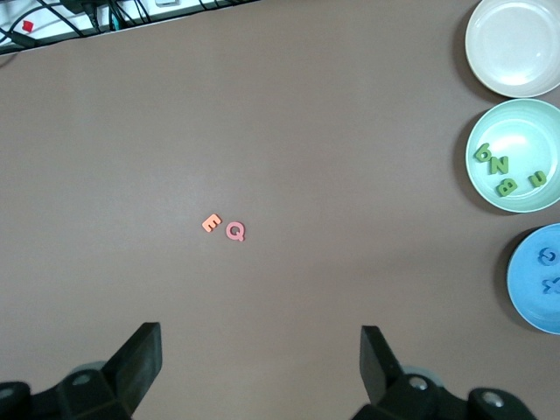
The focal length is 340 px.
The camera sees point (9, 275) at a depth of 64 centimeters.
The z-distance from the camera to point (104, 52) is 63 centimeters.
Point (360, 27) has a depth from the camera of 62 centimeters.
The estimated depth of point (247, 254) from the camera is 63 centimeters.
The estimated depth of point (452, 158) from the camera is 62 centimeters.
